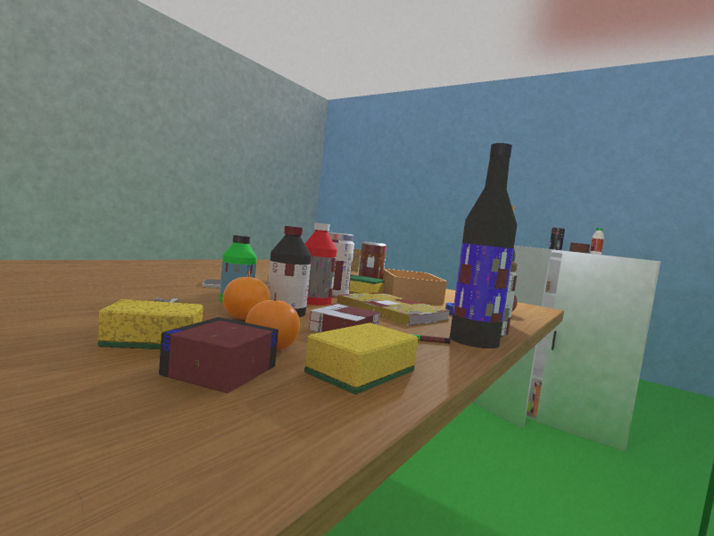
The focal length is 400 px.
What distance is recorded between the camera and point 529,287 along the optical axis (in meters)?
2.110

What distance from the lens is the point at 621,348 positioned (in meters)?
1.987

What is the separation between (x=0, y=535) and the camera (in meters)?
0.181

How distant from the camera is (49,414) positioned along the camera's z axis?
285mm

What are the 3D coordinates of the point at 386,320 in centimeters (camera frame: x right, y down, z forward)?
(5.3, 9.2, 70.8)

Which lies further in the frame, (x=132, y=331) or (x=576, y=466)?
(x=576, y=466)

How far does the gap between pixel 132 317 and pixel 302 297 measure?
27.3cm

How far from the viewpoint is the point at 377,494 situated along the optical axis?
1465 mm

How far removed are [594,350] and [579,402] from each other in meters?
0.288

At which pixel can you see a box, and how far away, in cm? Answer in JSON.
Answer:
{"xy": [218, 353], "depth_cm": 34.9}

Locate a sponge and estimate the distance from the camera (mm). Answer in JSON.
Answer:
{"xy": [366, 284], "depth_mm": 958}

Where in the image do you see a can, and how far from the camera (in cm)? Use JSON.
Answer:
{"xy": [372, 260], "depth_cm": 103.7}

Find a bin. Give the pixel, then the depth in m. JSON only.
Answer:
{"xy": [414, 286], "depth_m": 0.934}

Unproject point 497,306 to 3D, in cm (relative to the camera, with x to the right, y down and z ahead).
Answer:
(20.6, 5.7, 58.8)

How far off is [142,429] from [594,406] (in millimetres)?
2323

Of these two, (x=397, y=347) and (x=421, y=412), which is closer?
(x=421, y=412)

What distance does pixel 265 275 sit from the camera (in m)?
1.099

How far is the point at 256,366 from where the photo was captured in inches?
15.29

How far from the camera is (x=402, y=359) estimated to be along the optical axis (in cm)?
43.5

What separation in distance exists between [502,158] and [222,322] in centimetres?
44.8

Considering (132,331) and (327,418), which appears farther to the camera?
(132,331)
